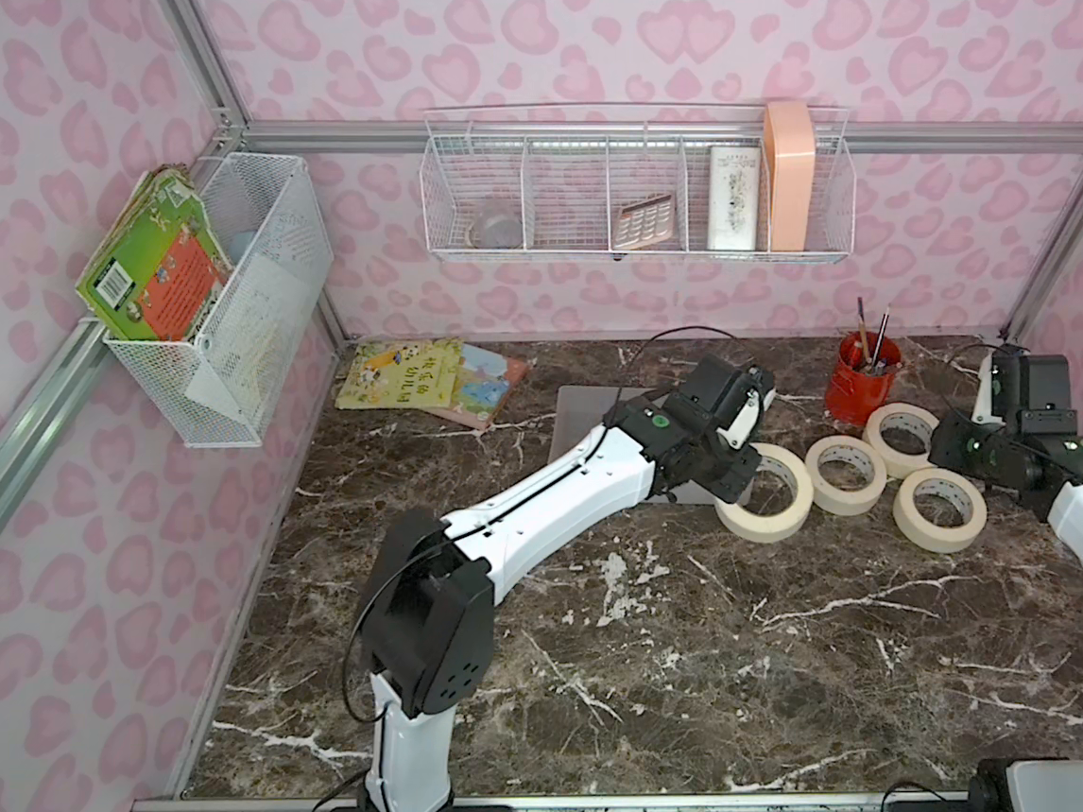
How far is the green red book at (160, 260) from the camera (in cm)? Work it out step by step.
Actual size ≈ 13.9 cm
Endpoints: (107, 226), (214, 293)
Size in the image = √((214 - 107)² + (293 - 226)²) = 126 px
Focal length ≈ 710 px
Depth = focal length · actual size / size in the image = 710 · 13.9 / 126 = 78.3 cm
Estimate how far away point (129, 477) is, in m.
0.788
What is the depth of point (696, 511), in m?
1.010
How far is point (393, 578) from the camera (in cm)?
50.1
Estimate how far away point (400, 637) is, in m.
0.506
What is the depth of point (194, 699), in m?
0.887
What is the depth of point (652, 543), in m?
0.982
